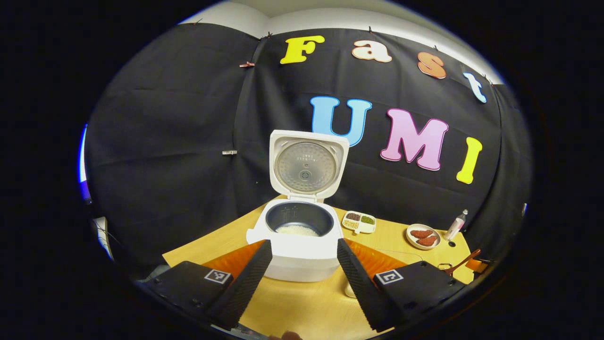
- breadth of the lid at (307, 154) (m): 0.239
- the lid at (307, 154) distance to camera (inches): 18.0
